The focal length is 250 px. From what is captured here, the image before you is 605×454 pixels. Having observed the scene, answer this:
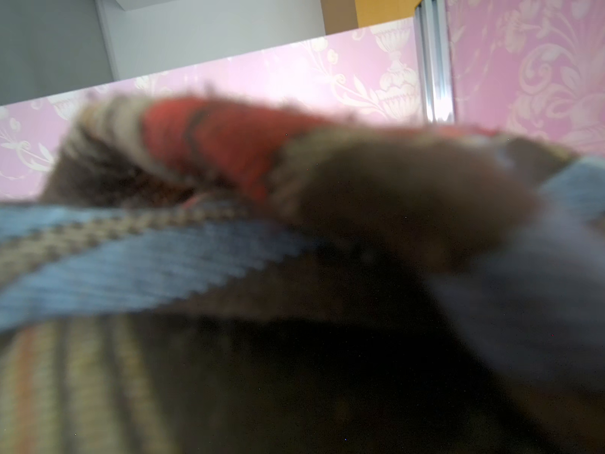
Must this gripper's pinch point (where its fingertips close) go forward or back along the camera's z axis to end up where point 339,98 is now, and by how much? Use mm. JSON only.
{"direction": "forward", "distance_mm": 343}

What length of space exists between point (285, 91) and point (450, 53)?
0.265 m

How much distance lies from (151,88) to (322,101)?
294 mm

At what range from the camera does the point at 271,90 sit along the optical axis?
1.407 feet

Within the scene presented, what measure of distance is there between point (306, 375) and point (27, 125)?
625 millimetres

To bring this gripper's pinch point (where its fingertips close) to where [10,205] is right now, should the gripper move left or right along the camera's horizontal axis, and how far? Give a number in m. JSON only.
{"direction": "left", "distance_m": 0.051}

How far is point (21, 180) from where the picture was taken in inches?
16.63

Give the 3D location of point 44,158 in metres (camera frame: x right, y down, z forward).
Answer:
(-0.452, -0.113, 0.419)

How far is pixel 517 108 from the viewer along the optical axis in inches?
12.60

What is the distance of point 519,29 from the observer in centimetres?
30.0

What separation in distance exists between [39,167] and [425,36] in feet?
2.247

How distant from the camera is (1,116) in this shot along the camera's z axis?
0.402m

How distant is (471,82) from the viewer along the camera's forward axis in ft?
1.243

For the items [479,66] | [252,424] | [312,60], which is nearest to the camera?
[252,424]

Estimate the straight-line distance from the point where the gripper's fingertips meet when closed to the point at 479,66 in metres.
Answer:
0.445

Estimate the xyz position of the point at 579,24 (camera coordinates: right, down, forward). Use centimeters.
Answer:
(25.8, -17.7, 24.7)

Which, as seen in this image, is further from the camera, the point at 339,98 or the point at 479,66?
the point at 339,98

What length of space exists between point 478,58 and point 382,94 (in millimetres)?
134

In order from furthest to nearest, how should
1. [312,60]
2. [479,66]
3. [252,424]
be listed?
[312,60], [479,66], [252,424]

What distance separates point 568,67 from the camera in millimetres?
262

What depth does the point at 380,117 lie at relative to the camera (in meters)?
0.447

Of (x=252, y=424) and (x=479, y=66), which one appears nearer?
(x=252, y=424)

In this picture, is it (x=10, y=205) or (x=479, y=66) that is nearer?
(x=10, y=205)

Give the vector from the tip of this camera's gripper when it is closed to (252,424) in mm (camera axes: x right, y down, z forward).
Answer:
(-2, -18, -54)

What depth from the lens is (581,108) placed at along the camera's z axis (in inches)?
10.16

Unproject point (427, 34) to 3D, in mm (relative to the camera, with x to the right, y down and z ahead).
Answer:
(197, -287, 409)
